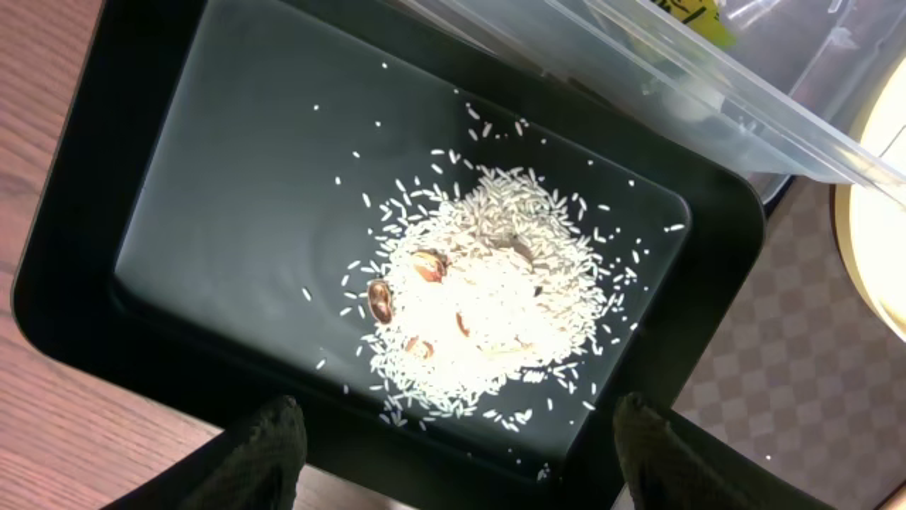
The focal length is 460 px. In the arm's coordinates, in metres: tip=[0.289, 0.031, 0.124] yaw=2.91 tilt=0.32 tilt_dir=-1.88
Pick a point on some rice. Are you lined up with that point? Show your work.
Rice: pixel (482, 284)
Spot straight below the gripper: (447, 290)
Offset right in the picture ≈ 0.016 m
Offset up in the picture ≈ 0.004 m
Picture right, in the arm's axes = (cos(yaw), sin(yaw)) = (cos(2.91), sin(2.91)) = (-0.973, 0.230)
Picture up, in the arm's axes = (-sin(yaw), cos(yaw)) = (-0.230, -0.973)
Move = offset right × picture right + offset up × picture up = 0.016 × (-0.973, 0.230) + 0.004 × (-0.230, -0.973) = (-0.016, 0.000) m
New position = tip + move = (0.289, 0.031) + (-0.016, 0.000) = (0.273, 0.031) m
Length of the move = √((-0.016)² + 0.000²) = 0.016 m
Lined up (within 0.02 m)? 0.016 < 0.02, so yes
